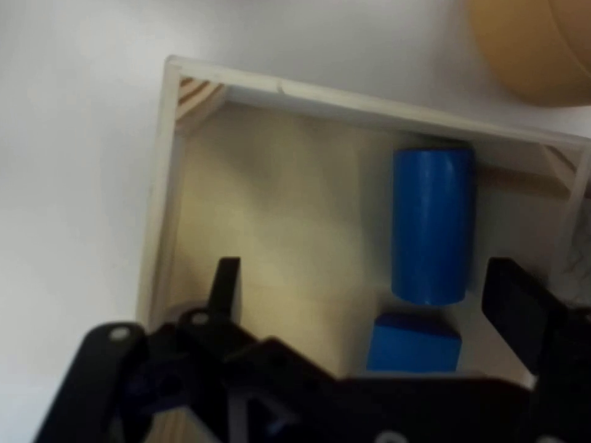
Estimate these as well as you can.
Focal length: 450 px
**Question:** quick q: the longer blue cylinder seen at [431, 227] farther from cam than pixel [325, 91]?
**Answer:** yes

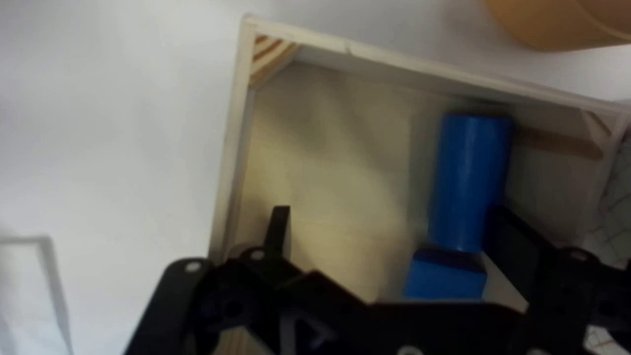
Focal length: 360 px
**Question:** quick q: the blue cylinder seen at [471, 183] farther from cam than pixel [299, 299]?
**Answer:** yes

